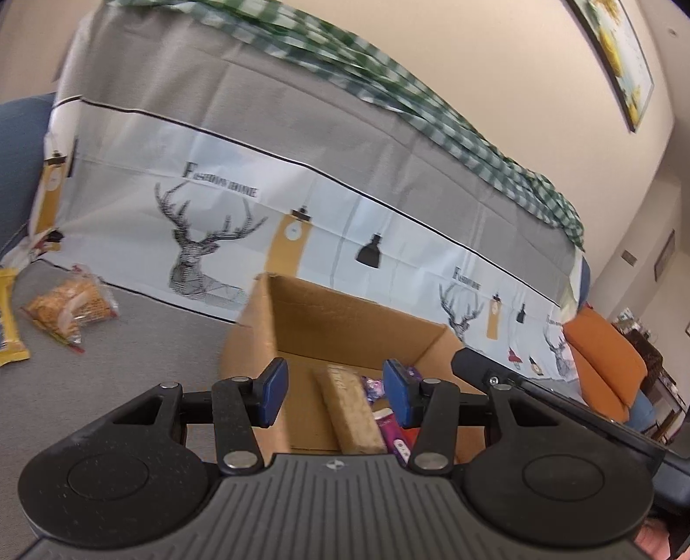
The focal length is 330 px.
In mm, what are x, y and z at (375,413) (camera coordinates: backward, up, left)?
(-358, -157, -36)

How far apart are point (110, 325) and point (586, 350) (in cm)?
144.7

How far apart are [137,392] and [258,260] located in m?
0.315

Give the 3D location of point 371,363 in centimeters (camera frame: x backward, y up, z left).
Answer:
(-44.3, -11.7, -3.7)

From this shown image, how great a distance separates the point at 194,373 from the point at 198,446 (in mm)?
91

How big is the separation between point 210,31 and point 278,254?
409 mm

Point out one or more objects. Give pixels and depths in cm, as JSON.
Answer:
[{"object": "beige snack bar", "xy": [350, 410], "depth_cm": 31.7}, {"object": "cardboard box", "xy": [347, 319], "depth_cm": 38.1}, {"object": "deer-print cover", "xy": [303, 180], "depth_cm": 53.5}]

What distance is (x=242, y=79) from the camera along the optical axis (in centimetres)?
43.3

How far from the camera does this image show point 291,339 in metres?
0.378

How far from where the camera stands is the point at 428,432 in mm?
71

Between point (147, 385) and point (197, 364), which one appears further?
point (197, 364)

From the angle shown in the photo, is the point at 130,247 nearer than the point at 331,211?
Yes

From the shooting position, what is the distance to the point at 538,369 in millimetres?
889

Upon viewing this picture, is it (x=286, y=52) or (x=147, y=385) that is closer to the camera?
(x=147, y=385)

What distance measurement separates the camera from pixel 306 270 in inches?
22.76

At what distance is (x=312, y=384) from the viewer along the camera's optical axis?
0.366 metres

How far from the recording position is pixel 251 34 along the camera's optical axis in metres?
0.386

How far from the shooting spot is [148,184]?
41.5 cm
